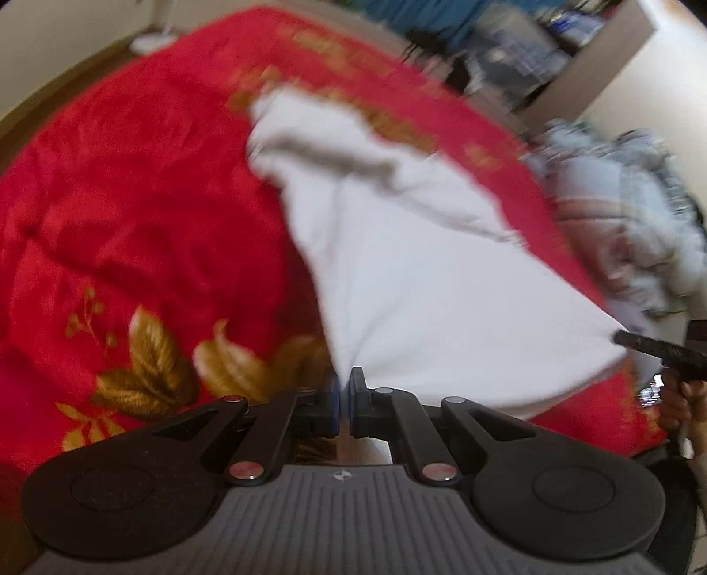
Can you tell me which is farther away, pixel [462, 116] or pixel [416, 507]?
pixel [462, 116]
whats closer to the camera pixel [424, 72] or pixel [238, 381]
pixel [238, 381]
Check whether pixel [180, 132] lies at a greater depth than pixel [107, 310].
yes
